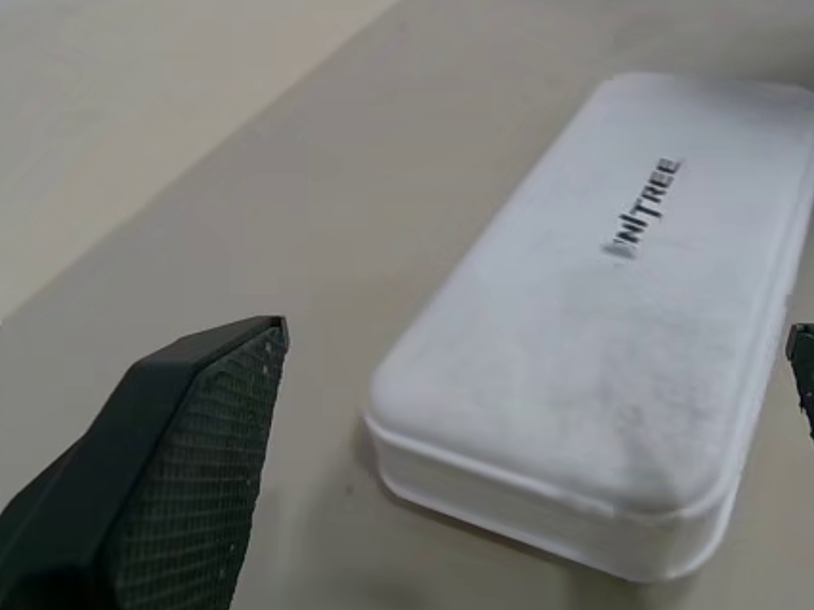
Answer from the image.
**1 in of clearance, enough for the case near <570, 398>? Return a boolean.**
false

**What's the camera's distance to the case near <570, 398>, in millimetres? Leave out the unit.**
163

